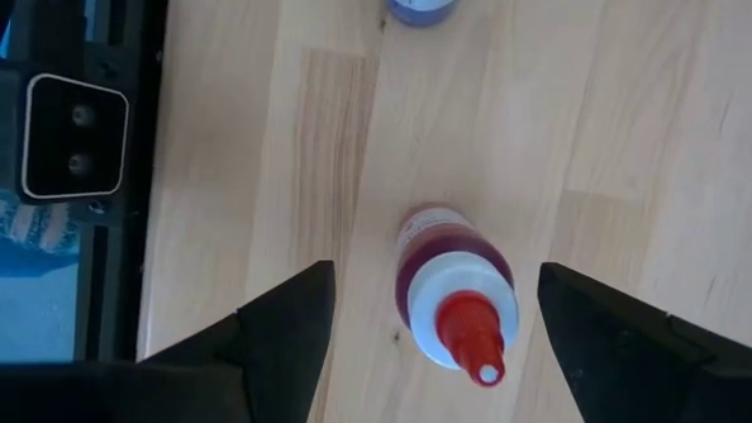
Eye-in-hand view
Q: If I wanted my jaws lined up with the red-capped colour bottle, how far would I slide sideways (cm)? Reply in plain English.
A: Roughly 0.2 centimeters to the right for the red-capped colour bottle.
